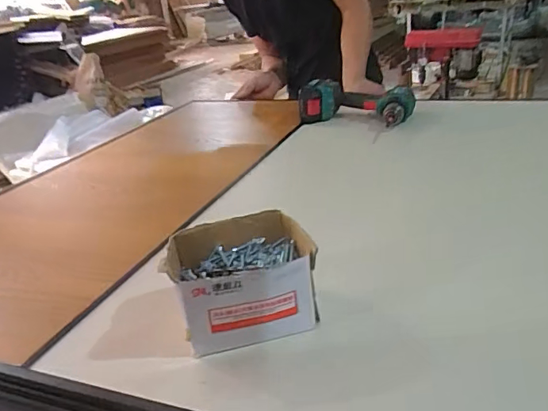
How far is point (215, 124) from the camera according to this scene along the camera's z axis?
3.747 feet

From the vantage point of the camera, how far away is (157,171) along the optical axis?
2.744 ft

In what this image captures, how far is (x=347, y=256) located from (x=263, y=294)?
77.5 cm

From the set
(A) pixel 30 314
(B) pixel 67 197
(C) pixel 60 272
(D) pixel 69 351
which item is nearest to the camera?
(D) pixel 69 351

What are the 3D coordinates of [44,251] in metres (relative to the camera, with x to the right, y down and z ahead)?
(-0.296, 0.060, 0.637)

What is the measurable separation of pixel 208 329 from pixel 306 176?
70.1cm

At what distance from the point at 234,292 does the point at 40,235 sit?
419 millimetres

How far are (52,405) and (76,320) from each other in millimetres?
82

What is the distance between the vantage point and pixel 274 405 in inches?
14.14

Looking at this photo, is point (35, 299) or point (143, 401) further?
point (35, 299)

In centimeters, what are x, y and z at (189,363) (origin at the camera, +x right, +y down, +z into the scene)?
(-7.2, 13.5, 41.2)

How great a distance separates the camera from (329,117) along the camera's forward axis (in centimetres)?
104.1

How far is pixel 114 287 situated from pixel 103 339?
8.2 cm

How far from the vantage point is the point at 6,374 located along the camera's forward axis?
43.1cm

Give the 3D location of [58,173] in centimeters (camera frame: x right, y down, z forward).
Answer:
(-39.7, -5.8, 90.8)

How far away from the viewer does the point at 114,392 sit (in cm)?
39.3

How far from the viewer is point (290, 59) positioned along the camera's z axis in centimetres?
155.1

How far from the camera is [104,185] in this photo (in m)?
0.830

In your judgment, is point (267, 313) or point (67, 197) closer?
point (267, 313)

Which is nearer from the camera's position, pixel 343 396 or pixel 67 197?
pixel 343 396

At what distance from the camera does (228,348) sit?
0.420 m

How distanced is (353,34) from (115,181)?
2.801 ft

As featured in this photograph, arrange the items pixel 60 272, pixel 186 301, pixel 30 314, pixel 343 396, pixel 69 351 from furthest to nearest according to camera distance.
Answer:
pixel 60 272, pixel 30 314, pixel 69 351, pixel 186 301, pixel 343 396
